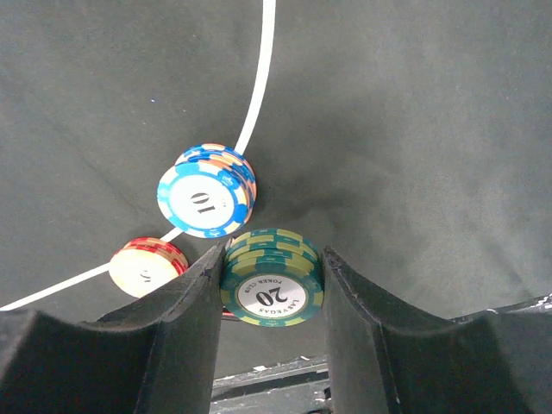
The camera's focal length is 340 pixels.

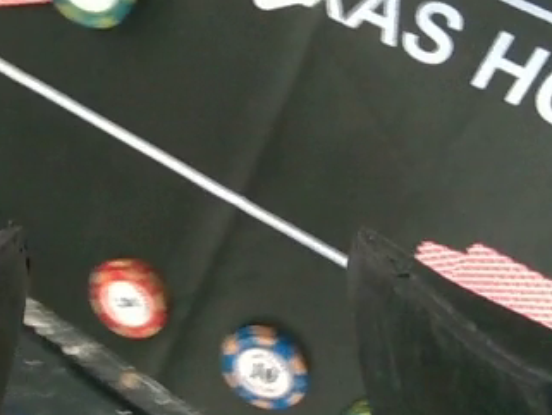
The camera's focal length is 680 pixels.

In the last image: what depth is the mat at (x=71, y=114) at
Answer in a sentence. The camera sees the mat at (x=71, y=114) at a depth of 0.324 m.
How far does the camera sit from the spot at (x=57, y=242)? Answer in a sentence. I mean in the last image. The camera is separated from the spot at (x=57, y=242) by 0.361 m.
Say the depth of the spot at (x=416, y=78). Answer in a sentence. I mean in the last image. From the lens, the spot at (x=416, y=78) is about 0.262 m away.
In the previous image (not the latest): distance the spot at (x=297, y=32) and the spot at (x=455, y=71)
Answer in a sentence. The vector from the spot at (x=297, y=32) to the spot at (x=455, y=71) has a length of 0.065 m.
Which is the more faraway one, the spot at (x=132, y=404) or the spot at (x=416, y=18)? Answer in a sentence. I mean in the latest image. Seen from the camera, of the spot at (x=132, y=404) and the spot at (x=416, y=18) the further one is the spot at (x=132, y=404).
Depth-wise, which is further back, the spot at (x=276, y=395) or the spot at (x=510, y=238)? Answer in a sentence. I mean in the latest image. Of the spot at (x=276, y=395) and the spot at (x=510, y=238), the one sitting further away is the spot at (x=276, y=395).
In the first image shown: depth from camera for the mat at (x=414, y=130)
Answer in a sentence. The distance from the camera to the mat at (x=414, y=130) is 0.147 m.
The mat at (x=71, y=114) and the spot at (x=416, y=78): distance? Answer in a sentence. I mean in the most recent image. The distance of the mat at (x=71, y=114) from the spot at (x=416, y=78) is about 0.167 m.
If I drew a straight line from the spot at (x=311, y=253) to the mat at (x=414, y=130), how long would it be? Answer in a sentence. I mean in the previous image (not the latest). Going straight from the spot at (x=311, y=253) to the mat at (x=414, y=130) covers 0.071 m.
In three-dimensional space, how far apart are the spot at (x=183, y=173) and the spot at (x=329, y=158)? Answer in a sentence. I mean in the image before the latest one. Between the spot at (x=183, y=173) and the spot at (x=329, y=158), the distance is 0.065 m.
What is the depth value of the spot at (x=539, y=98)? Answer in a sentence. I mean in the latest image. The camera depth at the spot at (x=539, y=98) is 0.251 m.
